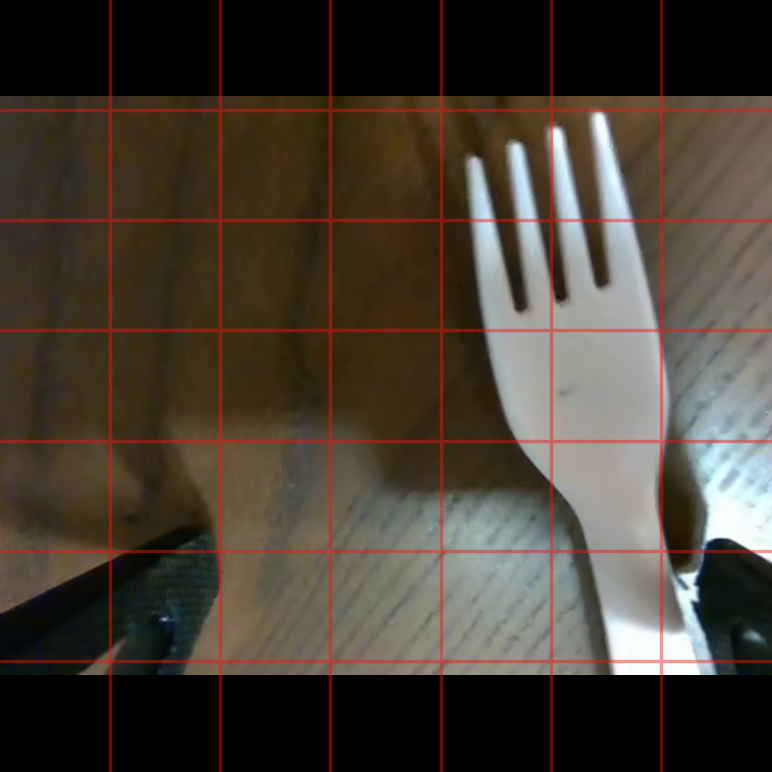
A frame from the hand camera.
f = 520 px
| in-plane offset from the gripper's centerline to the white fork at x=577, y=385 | 2 centimetres right; 4 centimetres up |
